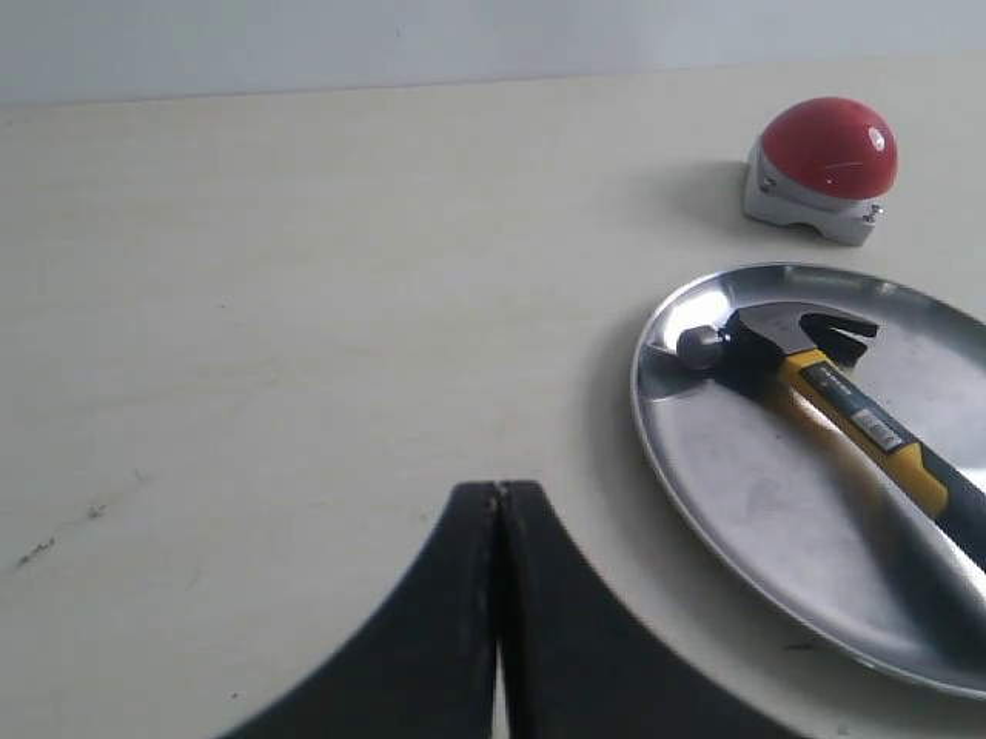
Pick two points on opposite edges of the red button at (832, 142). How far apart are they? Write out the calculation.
Actual span ≈ 6.6 cm
Edge pixels: (816, 191), (847, 100)
Apparent span = sqrt((847 - 816)^2 + (191 - 100)^2) = 96 px
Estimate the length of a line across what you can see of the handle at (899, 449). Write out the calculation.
Actual span ≈ 2.0 cm
Edge pixels: (881, 468), (913, 435)
Apparent span = sqrt((913 - 881)^2 + (468 - 435)^2) = 46 px
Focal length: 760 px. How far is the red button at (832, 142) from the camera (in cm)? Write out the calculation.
Depth = focal length * actual span / apparent span = 760 * 6.6 / 96 = 52.2 cm
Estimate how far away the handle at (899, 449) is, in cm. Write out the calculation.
Depth = focal length * actual span / apparent span = 760 * 2.0 / 46 = 33.0 cm
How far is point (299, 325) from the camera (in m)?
0.41
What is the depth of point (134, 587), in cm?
29.5
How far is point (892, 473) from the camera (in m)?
0.33
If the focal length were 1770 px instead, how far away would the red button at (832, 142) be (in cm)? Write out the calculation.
Depth = focal length * actual span / apparent span = 1770 * 6.6 / 96 = 121.7 cm
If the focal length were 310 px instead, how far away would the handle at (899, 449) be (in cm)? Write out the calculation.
Depth = focal length * actual span / apparent span = 310 * 2.0 / 46 = 13.5 cm
